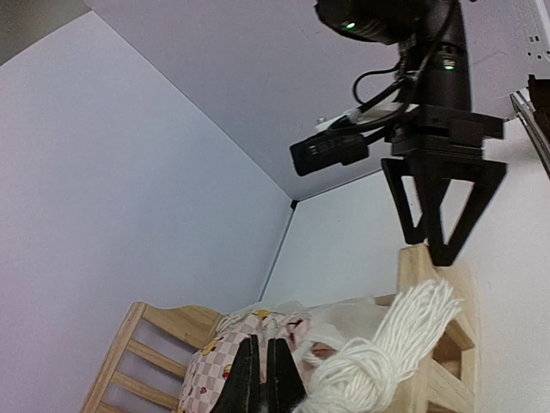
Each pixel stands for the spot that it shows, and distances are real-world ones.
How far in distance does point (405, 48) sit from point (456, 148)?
89mm

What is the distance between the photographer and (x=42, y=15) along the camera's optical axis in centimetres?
55.2

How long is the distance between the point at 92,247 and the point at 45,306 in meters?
0.165

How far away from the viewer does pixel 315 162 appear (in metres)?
0.191

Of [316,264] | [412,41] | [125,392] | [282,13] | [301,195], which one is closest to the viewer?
[412,41]

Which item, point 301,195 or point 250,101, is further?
point 301,195

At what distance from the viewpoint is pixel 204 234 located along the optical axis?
74.1 centimetres

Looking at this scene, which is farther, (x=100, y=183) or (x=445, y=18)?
(x=100, y=183)

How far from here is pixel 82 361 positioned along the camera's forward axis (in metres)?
0.442

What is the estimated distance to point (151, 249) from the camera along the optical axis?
24.80 inches

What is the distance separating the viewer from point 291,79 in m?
0.690

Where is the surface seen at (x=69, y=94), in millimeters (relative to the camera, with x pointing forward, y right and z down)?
(577, -490, -265)

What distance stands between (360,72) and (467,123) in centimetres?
53.9

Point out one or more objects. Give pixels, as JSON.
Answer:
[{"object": "white tie-string tassel", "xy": [379, 353]}]

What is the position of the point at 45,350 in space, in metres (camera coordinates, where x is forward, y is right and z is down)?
(0.401, -0.427, 0.288)

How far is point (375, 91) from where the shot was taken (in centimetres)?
63.0

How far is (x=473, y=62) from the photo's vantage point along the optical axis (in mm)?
479

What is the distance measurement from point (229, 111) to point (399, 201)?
0.690 metres
